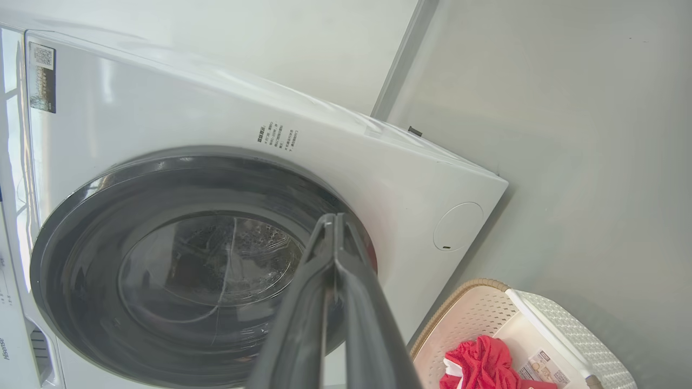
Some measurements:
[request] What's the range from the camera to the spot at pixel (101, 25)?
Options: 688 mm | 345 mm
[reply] 688 mm
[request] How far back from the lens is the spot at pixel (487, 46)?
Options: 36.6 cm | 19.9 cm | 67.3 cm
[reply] 67.3 cm
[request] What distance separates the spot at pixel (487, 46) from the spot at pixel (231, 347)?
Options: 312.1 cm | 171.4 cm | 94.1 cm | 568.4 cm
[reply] 94.1 cm
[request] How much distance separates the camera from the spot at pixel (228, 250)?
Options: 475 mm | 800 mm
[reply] 475 mm
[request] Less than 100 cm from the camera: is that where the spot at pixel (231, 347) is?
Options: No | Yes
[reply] Yes
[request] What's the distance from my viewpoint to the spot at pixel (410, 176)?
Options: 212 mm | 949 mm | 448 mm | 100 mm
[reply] 448 mm
